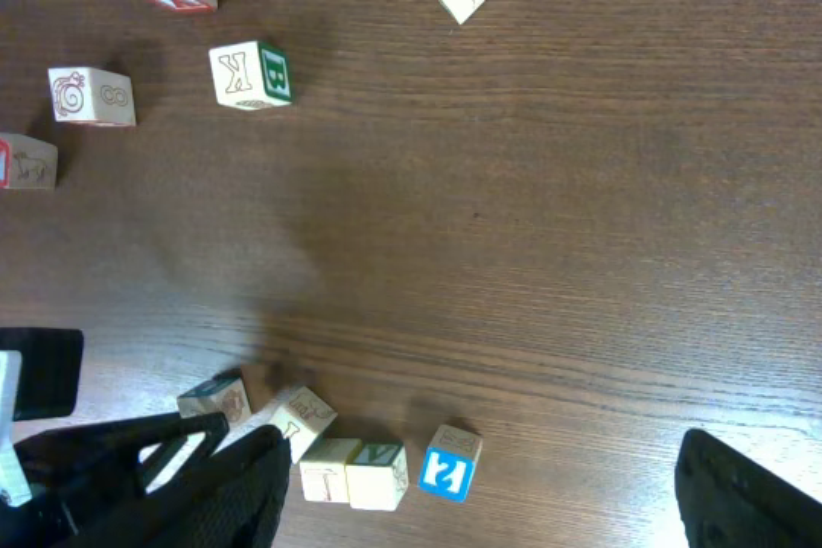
In image coordinates, the block near <248, 66> lies on the following side of the gripper: left.
Horizontal move in the image needed to bring the block near <248, 66> to the pale cube near <90, 90>: left.
